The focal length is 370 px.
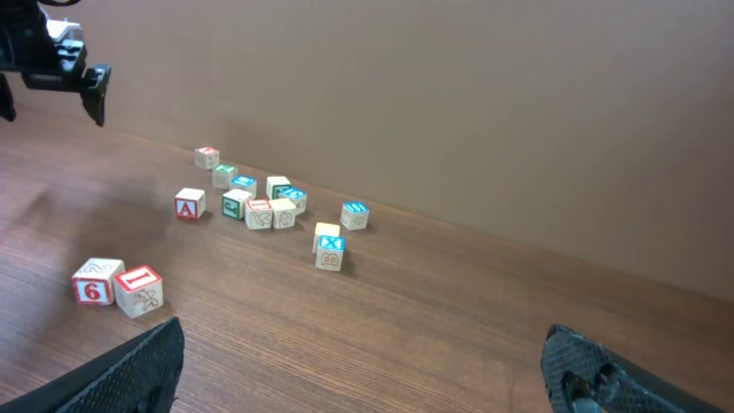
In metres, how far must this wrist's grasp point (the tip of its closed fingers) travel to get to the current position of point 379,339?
0.279

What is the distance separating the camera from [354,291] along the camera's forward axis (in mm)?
415

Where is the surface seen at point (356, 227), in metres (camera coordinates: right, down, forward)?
(-0.011, 0.033, 0.549)

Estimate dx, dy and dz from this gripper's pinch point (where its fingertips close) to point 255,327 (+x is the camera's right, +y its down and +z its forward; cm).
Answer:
(-10.0, 7.8, 24.7)

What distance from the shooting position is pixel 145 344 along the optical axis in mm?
79

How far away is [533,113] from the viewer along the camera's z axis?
1.781 ft

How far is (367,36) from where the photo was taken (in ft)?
1.858

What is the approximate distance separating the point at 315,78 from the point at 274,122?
0.365 feet

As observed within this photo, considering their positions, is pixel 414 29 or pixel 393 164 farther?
pixel 393 164

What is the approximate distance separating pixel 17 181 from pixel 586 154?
0.802 m

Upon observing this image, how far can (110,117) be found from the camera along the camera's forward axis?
755 mm

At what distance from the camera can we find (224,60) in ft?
2.112

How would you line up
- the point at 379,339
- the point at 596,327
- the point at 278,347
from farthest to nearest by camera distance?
the point at 596,327 > the point at 379,339 > the point at 278,347

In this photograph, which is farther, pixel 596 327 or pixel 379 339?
pixel 596 327

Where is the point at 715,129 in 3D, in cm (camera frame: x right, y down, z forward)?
(46.9, -10.2, 49.2)

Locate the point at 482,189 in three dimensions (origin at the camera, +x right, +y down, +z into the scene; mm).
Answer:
(192, -25, 602)

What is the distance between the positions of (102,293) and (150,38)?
0.531 meters

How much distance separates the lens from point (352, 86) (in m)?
0.600

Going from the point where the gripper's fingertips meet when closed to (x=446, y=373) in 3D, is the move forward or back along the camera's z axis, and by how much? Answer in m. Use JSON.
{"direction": "forward", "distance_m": 0.239}

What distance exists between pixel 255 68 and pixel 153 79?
220mm

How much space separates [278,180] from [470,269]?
317mm

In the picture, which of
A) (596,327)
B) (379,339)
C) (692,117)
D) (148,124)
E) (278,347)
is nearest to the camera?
(278,347)

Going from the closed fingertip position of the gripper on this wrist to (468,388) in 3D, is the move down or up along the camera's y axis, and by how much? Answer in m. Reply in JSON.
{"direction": "down", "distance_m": 0.125}

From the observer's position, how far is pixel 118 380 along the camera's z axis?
7.0 cm

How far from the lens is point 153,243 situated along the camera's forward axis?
1.408ft

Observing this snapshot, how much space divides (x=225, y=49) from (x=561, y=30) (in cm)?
52.4
